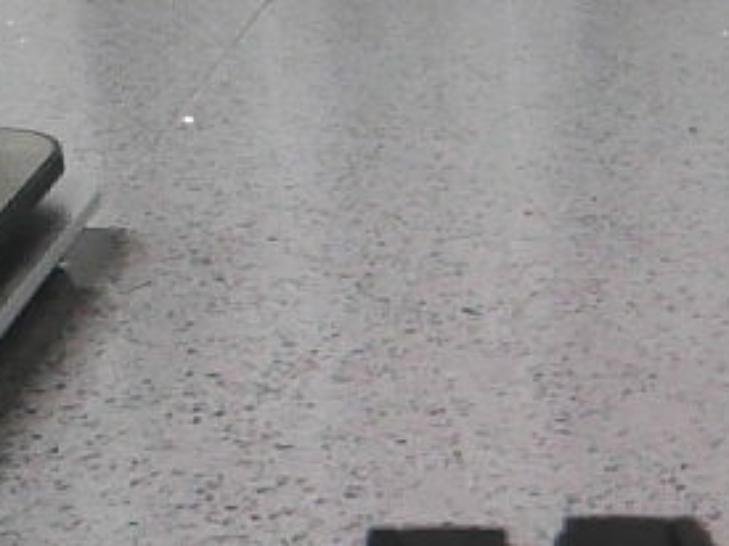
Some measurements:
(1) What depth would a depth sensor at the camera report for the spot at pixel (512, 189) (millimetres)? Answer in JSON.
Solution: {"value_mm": 442}
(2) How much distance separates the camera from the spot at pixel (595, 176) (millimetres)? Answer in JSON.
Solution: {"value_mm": 449}
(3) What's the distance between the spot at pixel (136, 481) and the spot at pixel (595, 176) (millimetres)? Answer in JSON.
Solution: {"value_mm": 215}
